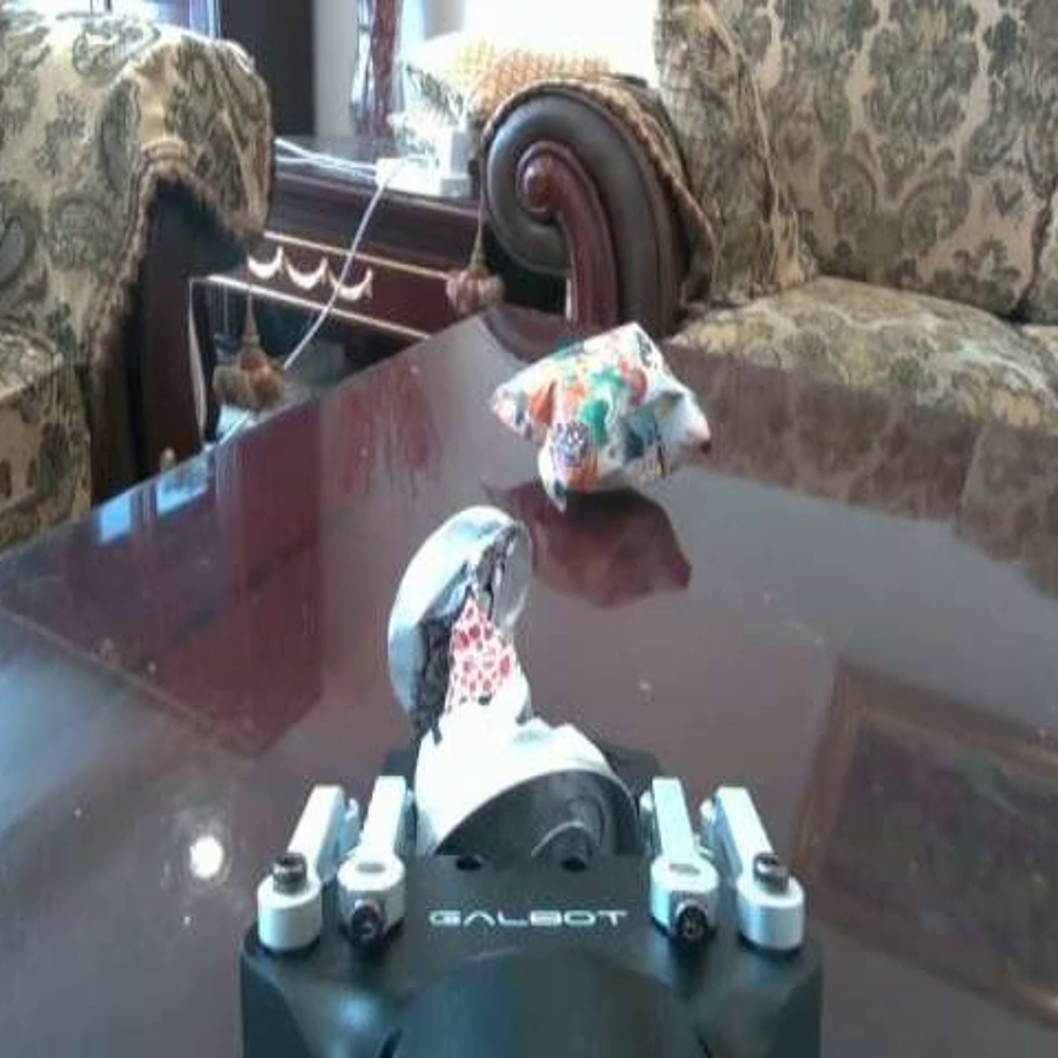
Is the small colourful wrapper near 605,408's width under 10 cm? Yep
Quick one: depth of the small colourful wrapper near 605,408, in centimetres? 36.5
